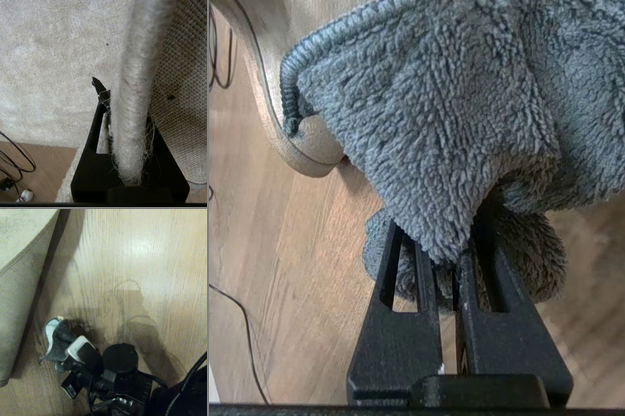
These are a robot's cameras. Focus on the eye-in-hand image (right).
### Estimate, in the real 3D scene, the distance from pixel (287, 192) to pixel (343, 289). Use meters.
0.23 m.

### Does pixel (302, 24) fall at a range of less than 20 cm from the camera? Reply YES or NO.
NO.

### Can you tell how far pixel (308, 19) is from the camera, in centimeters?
29 cm.

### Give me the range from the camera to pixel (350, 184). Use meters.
0.51 m.

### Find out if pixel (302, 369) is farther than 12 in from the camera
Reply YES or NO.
YES.

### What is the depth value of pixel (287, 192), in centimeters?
67 cm.

